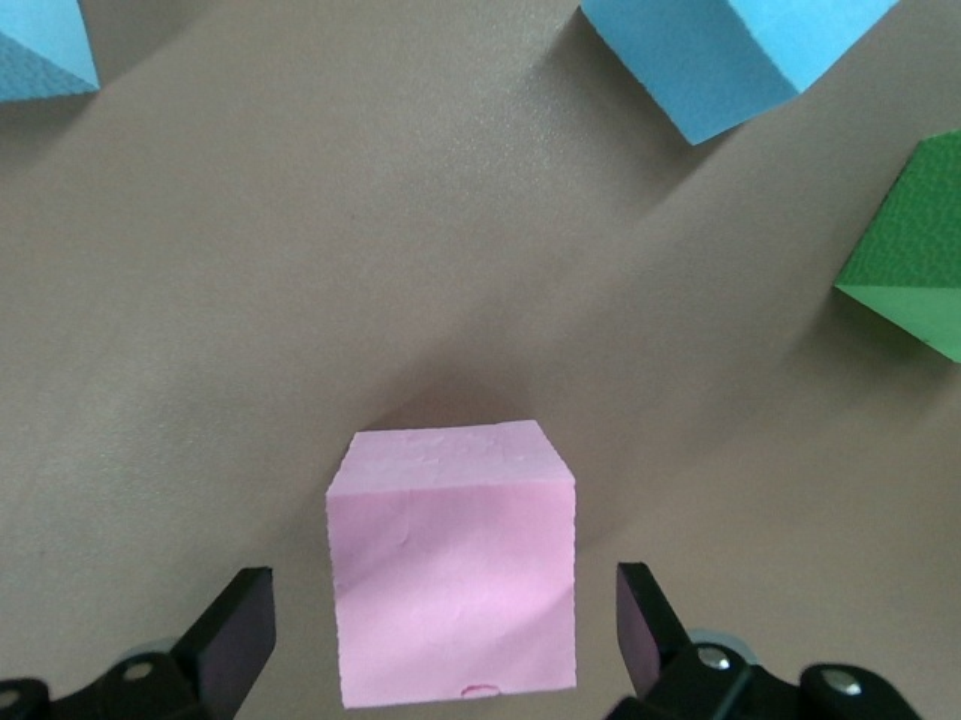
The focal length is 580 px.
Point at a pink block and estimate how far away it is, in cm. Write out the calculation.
Position in the image: (452, 518)
Edges: (334, 571), (574, 555)
Apparent size = √((574 - 334)² + (571 - 555)²) = 241 px
Physical size ≈ 6.1 cm
Depth = focal length · physical size / apparent size = 580 · 6.1 / 241 = 14.7 cm
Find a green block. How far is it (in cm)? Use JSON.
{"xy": [903, 270], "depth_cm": 18.3}
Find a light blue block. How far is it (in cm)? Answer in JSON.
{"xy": [718, 60], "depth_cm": 15.2}
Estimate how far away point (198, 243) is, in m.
0.18
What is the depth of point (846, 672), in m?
0.10
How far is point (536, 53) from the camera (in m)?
0.19
